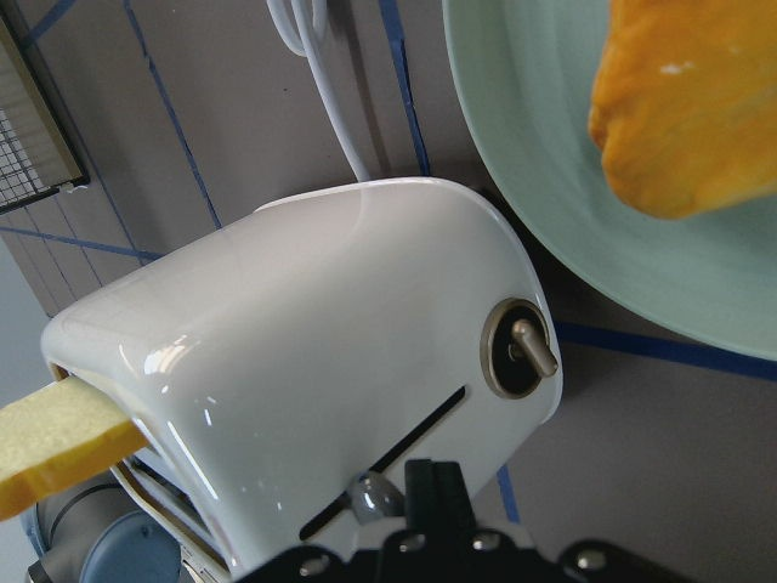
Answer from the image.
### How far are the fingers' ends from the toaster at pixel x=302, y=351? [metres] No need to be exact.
Something like 0.06 metres.

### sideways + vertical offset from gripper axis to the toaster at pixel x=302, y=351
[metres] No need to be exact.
Move 0.04 metres left and 0.04 metres up.

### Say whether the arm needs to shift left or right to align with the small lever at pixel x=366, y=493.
Left for the small lever at pixel x=366, y=493.

